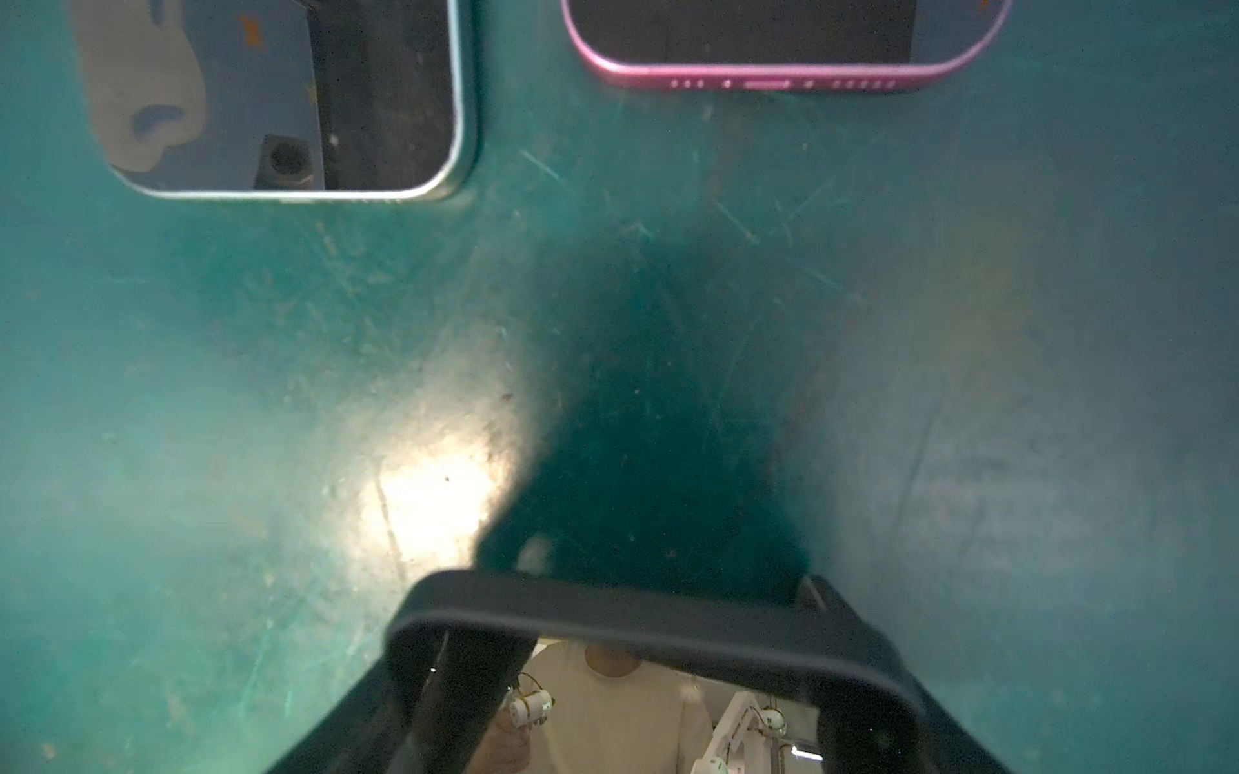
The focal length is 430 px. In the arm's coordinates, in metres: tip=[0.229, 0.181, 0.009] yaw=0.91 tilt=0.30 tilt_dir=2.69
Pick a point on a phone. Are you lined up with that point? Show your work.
Phone: at (651, 44)
Where the gripper would land: (619, 593)
Gap right in the image ~ 0.006 m
Gap up in the image ~ 0.102 m
Image right, in the arm's axes = (cos(yaw), sin(yaw)) = (cos(0.91), sin(0.91)) = (0.614, 0.790)
Image up, in the arm's axes = (-sin(yaw), cos(yaw)) = (-0.790, 0.614)
Move = gap right * image right + gap up * image up = 0.006 * (0.614, 0.790) + 0.102 * (-0.790, 0.614) = (-0.077, 0.067) m
New position = tip + move = (0.229, 0.181) + (-0.077, 0.067) = (0.152, 0.248) m
Length of the move = sqrt((-0.077)**2 + 0.067**2) = 0.102 m
Lined up (within 0.02 m)? 0.102 >= 0.02, so no
